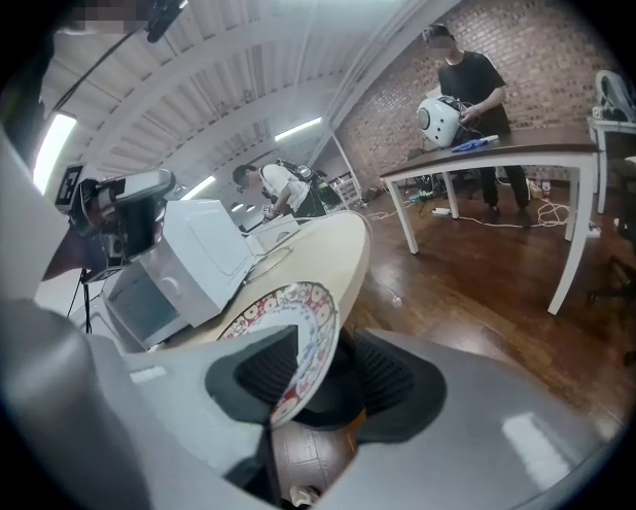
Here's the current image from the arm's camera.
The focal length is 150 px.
(1) What's the camera's distance to the spot at (404, 224), in mm?
Solution: approx. 1134 mm
(2) What distance is the spot at (208, 249) from the camera at, in mm?
Solution: approx. 292 mm
(3) Camera distance of the spot at (465, 284), in mm?
Solution: approx. 719 mm
(4) Report the point-to-point distance between the spot at (433, 198) and the spot at (208, 249). Answer in mm.
Solution: approx. 2701 mm
(5) Estimate the camera's range to the spot at (217, 257). Answer in mm.
Solution: approx. 311 mm
